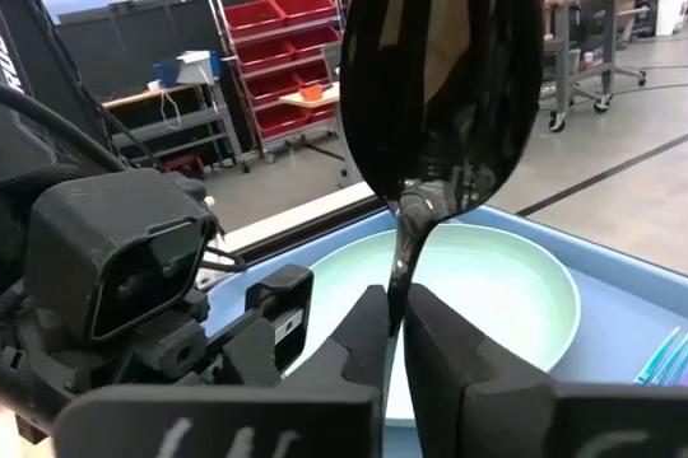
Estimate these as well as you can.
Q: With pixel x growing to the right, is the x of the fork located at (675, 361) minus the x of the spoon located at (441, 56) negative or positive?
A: Positive
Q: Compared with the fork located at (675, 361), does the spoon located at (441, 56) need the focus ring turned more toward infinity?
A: No
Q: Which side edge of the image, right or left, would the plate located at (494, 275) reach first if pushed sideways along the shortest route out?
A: Right
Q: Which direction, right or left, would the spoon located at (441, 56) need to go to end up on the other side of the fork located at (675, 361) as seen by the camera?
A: Right
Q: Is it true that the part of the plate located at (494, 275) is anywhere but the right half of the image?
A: No
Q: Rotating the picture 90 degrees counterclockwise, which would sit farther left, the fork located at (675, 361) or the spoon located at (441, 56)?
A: The spoon
